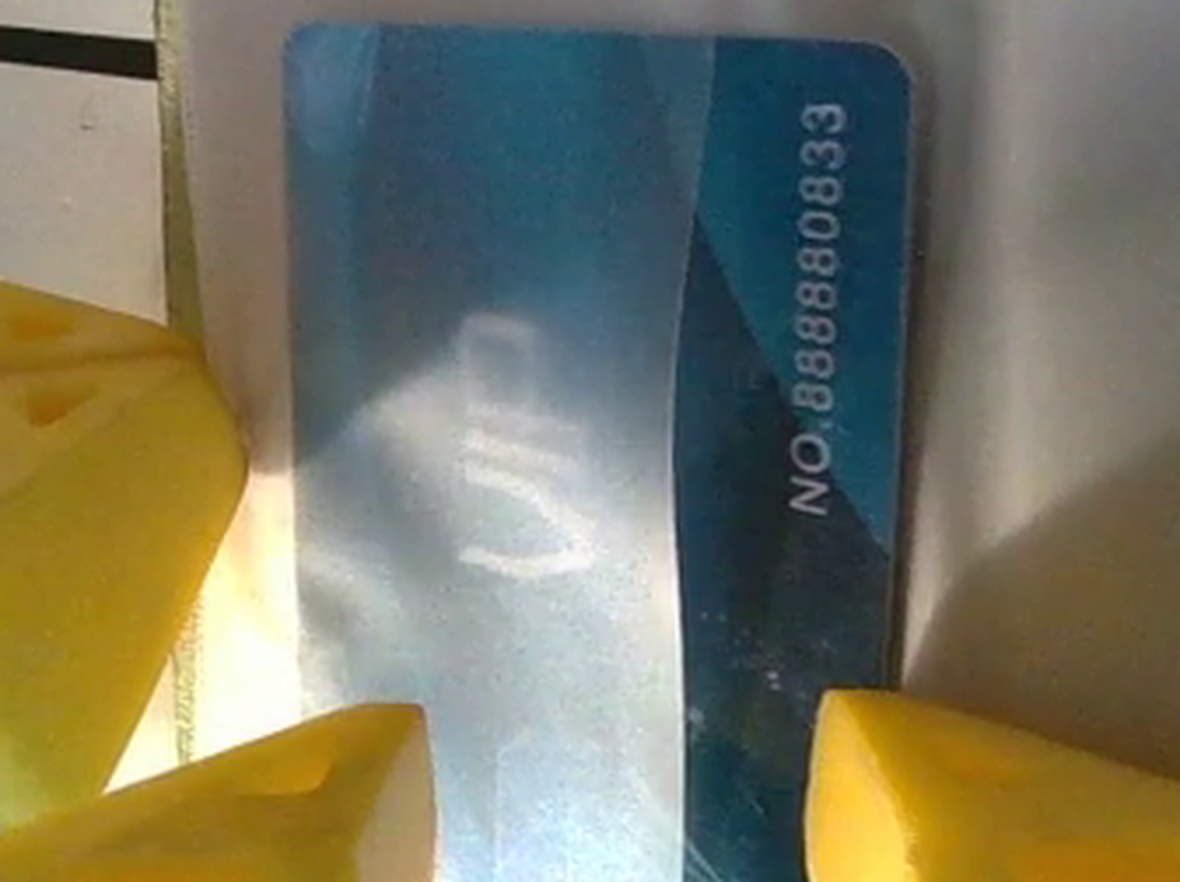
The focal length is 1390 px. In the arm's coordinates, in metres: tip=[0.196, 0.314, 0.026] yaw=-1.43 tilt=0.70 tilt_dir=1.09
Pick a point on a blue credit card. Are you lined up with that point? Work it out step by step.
Blue credit card: pixel (600, 264)
Where the gripper would land if lowered straight down: (671, 742)
Gap right in the picture ~ -0.004 m
Gap up in the picture ~ 0.034 m
Picture right, in the arm's axes = (cos(yaw), sin(yaw)) = (cos(-1.43), sin(-1.43)) = (0.140, -0.990)
Picture up, in the arm's axes = (-sin(yaw), cos(yaw)) = (0.990, 0.140)
Move = gap right * picture right + gap up * picture up = -0.004 * (0.140, -0.990) + 0.034 * (0.990, 0.140) = (0.033, 0.009) m
Goal = tip + move = (0.196, 0.314) + (0.033, 0.009) = (0.229, 0.323) m
Distance to move = sqrt(0.033**2 + 0.009**2) = 0.034 m
Lined up (within 0.02 m)? 0.034 >= 0.02, so no
